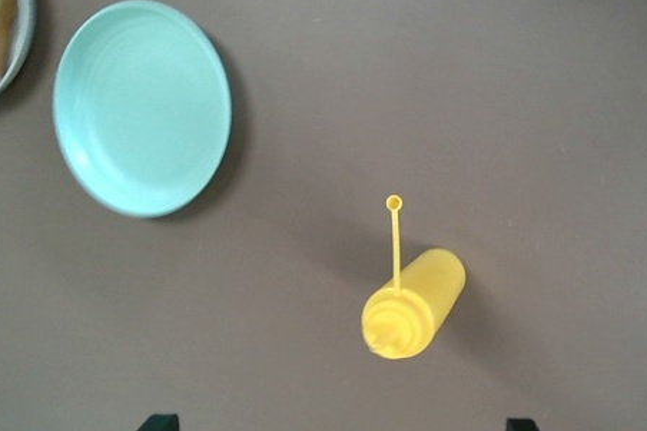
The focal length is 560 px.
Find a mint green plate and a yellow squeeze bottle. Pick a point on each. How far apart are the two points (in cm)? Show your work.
Mint green plate: at (140, 90), depth: about 54.1 cm
Yellow squeeze bottle: at (404, 312), depth: about 34.4 cm
Gap in the image plane: about 31.3 cm
Depth gap = 54.1 - 34.4 = 19.7 cm
Total distance = sqrt(gap in the image plane^2 + depth gap^2) = sqrt(31.3^2 + 19.7^2) = 37.0 cm
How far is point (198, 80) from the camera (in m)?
0.518
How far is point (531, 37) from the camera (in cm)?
43.5
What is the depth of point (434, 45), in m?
0.457
